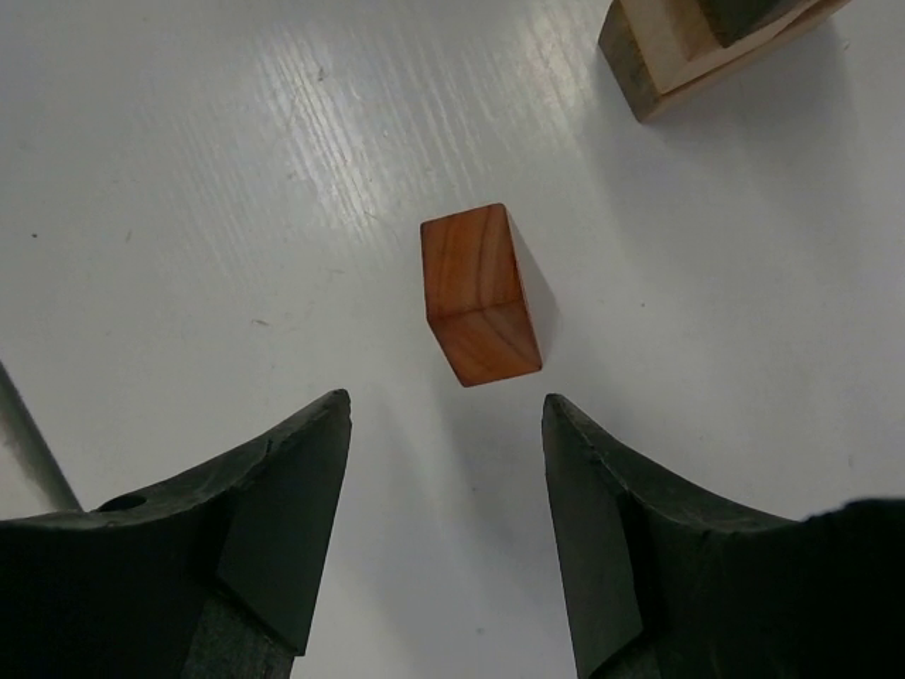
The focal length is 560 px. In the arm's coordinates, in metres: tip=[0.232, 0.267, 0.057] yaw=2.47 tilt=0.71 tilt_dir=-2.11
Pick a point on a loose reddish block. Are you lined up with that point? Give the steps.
Loose reddish block: at (478, 294)
Where the gripper would land if it went straight down: (462, 371)
Error right in the picture: about 0.007 m
Error up in the picture: about 0.028 m
Picture right, in the arm's axes = (cos(yaw), sin(yaw)) = (cos(2.47), sin(2.47)) = (-0.783, 0.622)
Picture up, in the arm's axes = (-sin(yaw), cos(yaw)) = (-0.622, -0.783)
Move = error right * picture right + error up * picture up = 0.007 * (-0.783, 0.622) + 0.028 * (-0.622, -0.783) = (-0.023, -0.018) m
Goal = tip + move = (0.232, 0.267) + (-0.023, -0.018) = (0.209, 0.249) m
Length of the move = sqrt((-0.023)^2 + (-0.018)^2) = 0.029 m
Lined up (within 0.02 m)? 0.029 >= 0.02, so no
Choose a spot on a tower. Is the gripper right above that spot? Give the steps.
Tower: at (693, 43)
Where the gripper would land if it went straight down: (462, 371)
Error right in the picture: about 0.056 m
Error up in the picture: about 0.085 m
Picture right, in the arm's axes = (cos(yaw), sin(yaw)) = (cos(2.47), sin(2.47)) = (-0.783, 0.622)
Picture up, in the arm's axes = (-sin(yaw), cos(yaw)) = (-0.622, -0.783)
Move = error right * picture right + error up * picture up = 0.056 * (-0.783, 0.622) + 0.085 * (-0.622, -0.783) = (-0.097, -0.032) m
Goal = tip + move = (0.232, 0.267) + (-0.097, -0.032) = (0.135, 0.235) m
Length of the move = sqrt((-0.097)^2 + (-0.032)^2) = 0.102 m
Lined up (within 0.02 m)? 0.102 >= 0.02, so no
